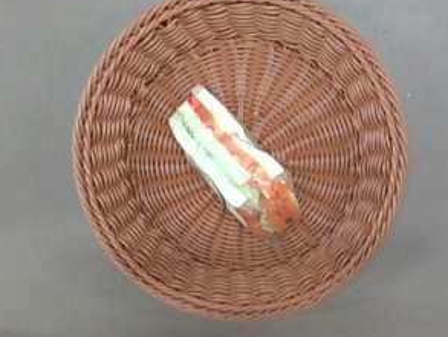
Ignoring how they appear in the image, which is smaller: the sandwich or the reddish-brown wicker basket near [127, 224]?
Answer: the sandwich
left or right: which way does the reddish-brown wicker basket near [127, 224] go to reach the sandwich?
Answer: right
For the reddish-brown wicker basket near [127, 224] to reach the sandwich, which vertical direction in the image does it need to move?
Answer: up
